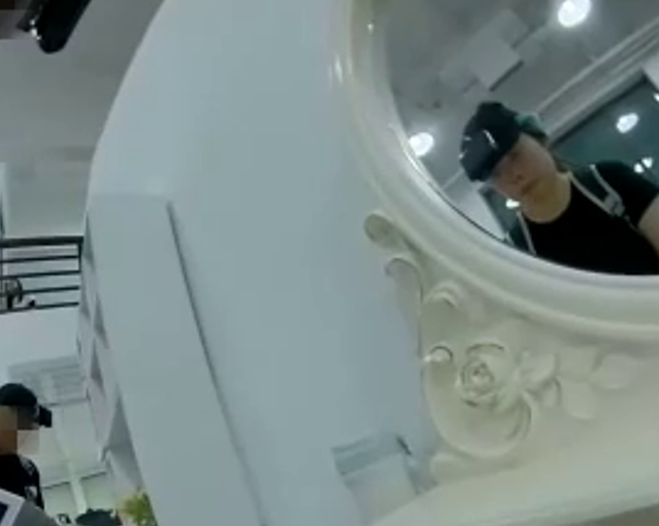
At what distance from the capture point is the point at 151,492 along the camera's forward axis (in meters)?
0.675

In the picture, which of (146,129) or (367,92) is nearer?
(367,92)

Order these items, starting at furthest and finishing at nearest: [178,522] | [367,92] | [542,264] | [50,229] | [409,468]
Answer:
[50,229] → [178,522] → [367,92] → [409,468] → [542,264]

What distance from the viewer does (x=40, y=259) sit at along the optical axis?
3.155m

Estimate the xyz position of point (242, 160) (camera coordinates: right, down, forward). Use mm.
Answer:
(-192, -232, 860)

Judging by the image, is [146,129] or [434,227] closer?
[434,227]

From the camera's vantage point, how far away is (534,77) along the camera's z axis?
1.281 ft

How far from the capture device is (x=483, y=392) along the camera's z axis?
31.8 cm

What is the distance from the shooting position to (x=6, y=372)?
225.4 cm

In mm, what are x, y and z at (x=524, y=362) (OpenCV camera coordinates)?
(182, 83, 311)

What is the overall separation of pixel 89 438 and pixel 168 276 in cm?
370.6

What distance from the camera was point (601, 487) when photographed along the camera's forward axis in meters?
0.166

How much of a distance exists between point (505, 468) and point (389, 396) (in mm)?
212

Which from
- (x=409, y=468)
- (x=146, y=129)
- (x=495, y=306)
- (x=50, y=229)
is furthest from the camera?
(x=50, y=229)

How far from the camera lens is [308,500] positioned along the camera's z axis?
24.41 inches

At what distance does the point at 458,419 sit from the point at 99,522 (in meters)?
2.093

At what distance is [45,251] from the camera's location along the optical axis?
3.273 meters

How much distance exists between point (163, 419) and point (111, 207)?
0.694m

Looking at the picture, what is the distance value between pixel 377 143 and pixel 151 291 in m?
0.805

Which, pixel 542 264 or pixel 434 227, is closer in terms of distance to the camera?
pixel 542 264

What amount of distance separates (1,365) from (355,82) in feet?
10.530

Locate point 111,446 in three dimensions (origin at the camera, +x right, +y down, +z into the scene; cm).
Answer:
(-85.6, 64.2, 118.3)

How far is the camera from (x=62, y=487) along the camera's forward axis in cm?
314.0
